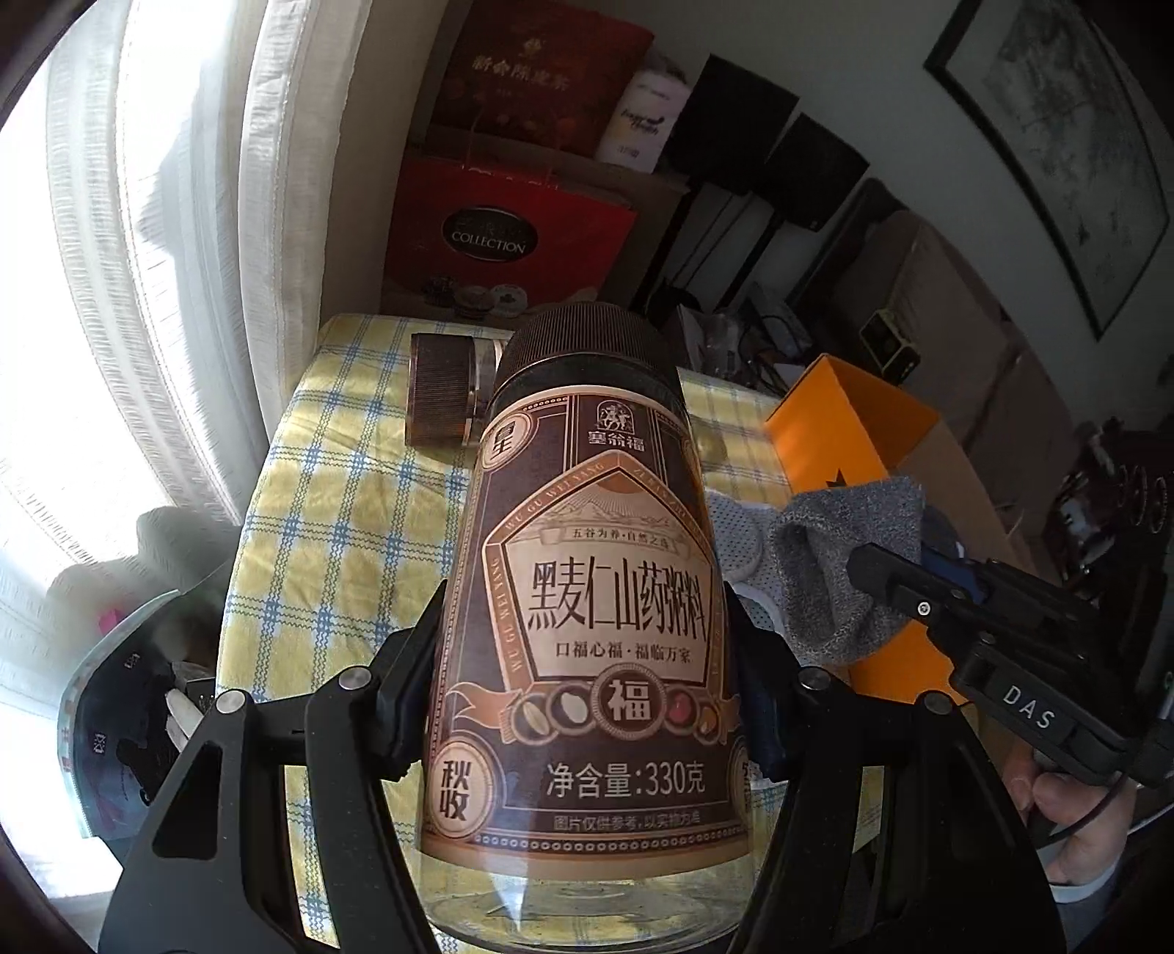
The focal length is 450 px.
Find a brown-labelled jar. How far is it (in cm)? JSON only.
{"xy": [595, 588], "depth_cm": 7.4}
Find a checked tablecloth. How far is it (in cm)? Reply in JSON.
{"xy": [345, 529], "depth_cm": 21.1}
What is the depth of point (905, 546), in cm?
15.0
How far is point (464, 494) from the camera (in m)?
0.252
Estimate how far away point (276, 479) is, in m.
0.213
